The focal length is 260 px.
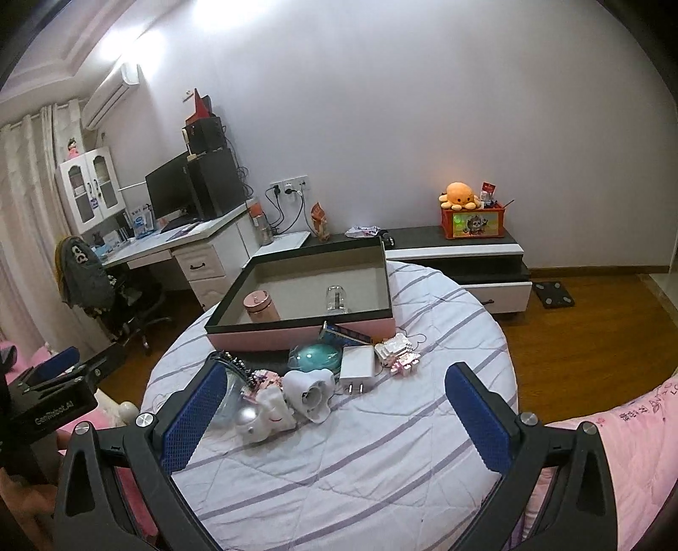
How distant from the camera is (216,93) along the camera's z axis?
118.1 centimetres

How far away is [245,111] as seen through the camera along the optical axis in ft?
4.068

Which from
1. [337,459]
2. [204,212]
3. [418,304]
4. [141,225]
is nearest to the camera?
[337,459]

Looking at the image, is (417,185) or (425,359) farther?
(417,185)

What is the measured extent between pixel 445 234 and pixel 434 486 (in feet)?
4.280

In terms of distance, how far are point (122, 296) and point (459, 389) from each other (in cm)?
208.6

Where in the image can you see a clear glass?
[336,299]

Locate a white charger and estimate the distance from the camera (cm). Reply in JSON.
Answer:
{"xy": [357, 366], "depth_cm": 30.1}

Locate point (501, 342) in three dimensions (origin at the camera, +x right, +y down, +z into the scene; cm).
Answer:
(22.5, 7.0, 29.7)

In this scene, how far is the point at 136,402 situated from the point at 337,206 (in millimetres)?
1804

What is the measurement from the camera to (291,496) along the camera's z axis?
0.630 feet

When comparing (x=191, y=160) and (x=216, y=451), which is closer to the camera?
(x=216, y=451)

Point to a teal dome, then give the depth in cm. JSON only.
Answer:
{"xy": [317, 356], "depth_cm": 32.0}

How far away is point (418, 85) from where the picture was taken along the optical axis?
1005 millimetres

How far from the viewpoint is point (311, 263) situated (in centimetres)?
54.8

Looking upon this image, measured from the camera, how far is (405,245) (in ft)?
4.173

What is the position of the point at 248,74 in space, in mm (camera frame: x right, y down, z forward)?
(-515, -1288, 1094)

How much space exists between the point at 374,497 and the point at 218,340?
313 mm

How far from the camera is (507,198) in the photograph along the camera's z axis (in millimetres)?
1224

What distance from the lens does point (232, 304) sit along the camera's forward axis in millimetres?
451
